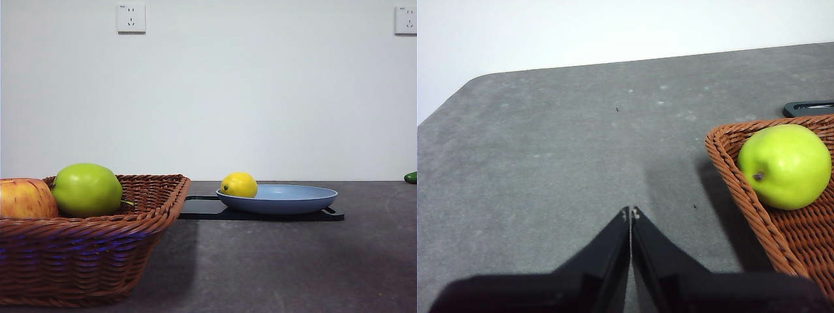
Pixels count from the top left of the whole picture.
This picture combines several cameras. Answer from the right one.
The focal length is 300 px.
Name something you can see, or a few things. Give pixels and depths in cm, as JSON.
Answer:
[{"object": "wicker basket", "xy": [781, 221], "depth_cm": 26.0}, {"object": "green apple", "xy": [786, 167], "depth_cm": 23.1}]

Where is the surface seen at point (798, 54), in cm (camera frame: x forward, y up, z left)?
(68.2, 23.4, -38.7)

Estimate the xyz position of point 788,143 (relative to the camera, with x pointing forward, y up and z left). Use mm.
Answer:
(240, 11, -128)

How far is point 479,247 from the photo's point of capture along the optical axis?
27.7cm

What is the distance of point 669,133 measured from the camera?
431 mm

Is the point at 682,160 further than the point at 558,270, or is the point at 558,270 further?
the point at 682,160

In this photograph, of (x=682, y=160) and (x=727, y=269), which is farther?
(x=682, y=160)

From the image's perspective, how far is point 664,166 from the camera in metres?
0.363

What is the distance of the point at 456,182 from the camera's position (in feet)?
1.190

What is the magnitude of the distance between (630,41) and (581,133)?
1.194 feet

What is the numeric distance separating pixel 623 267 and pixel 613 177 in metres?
0.246

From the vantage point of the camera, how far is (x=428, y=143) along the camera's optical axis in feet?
1.484

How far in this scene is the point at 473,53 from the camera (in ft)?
2.243

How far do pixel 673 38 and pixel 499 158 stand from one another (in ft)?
1.686

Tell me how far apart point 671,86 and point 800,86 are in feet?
0.753

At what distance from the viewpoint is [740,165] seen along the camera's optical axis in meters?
0.260

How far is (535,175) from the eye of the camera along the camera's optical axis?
365mm

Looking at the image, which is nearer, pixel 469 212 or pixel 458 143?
pixel 469 212
